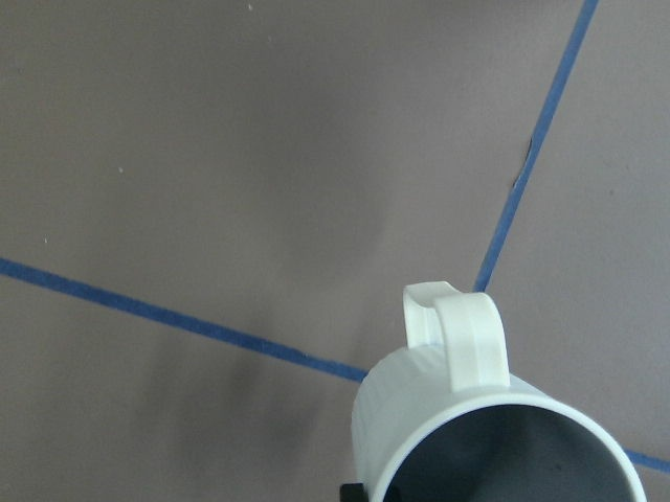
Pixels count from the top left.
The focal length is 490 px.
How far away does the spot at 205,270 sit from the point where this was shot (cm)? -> 31.5 centimetres
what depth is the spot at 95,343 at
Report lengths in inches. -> 12.2 inches
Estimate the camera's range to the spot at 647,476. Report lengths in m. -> 0.409 metres
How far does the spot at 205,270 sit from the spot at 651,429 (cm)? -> 38.3 centimetres
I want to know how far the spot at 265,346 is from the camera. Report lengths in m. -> 0.329 metres
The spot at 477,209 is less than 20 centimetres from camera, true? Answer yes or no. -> no
